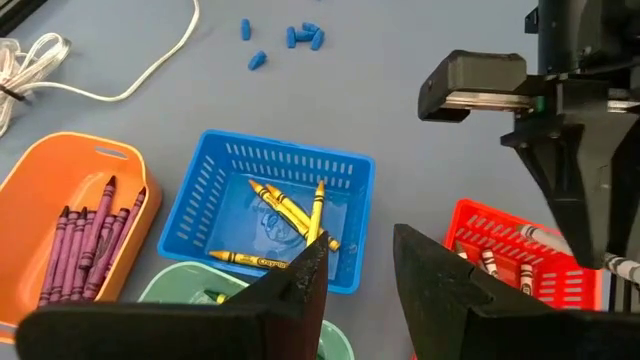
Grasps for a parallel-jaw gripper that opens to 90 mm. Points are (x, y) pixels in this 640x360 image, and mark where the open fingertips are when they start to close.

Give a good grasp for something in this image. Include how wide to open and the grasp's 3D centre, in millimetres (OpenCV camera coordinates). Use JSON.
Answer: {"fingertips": [[246, 311], [256, 250]], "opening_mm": 47, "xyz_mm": [-57, 77, 257]}

